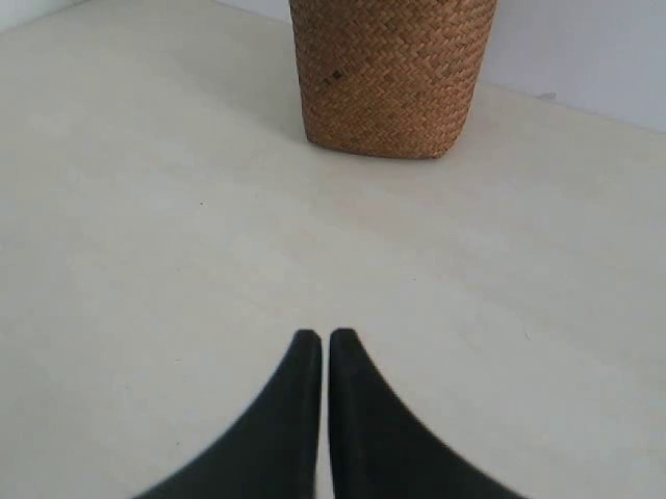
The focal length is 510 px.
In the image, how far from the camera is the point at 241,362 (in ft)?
1.319

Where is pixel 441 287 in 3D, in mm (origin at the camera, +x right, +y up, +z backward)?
(96, -52, -447)

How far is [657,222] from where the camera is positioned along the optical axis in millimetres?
492

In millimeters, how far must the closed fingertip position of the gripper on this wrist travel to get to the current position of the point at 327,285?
335

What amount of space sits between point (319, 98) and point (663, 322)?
376 millimetres

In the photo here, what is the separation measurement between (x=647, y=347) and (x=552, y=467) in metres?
0.132

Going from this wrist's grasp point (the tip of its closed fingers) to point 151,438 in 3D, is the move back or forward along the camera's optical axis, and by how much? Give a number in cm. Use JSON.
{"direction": "forward", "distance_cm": 24.2}

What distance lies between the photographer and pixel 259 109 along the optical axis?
2.222 ft

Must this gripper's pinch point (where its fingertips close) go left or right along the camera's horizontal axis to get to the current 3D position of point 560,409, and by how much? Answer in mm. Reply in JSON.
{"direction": "right", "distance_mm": 161}

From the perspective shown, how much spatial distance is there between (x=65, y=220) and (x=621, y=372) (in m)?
0.523

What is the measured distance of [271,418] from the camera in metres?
0.079

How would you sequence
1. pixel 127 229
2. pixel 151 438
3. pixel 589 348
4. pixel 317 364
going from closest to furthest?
pixel 317 364
pixel 151 438
pixel 589 348
pixel 127 229

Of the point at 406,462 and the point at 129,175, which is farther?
the point at 129,175

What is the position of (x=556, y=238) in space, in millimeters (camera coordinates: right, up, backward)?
(211, -10, -483)

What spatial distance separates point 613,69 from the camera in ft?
1.908

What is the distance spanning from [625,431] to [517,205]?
234mm

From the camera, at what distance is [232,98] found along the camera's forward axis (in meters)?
0.703

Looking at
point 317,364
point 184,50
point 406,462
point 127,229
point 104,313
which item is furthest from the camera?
point 184,50

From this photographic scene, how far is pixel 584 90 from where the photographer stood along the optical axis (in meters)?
0.617

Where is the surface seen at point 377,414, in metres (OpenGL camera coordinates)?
(0.007, -0.029, -0.081)

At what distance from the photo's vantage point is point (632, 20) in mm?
539

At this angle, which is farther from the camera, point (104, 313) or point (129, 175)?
point (129, 175)

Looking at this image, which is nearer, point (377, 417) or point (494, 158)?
point (377, 417)

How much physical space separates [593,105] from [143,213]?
1.751 feet

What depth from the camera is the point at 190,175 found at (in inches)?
22.87

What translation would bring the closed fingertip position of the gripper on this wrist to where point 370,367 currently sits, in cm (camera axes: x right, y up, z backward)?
(0.8, 0.5, 2.3)

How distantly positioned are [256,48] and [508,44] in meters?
0.384
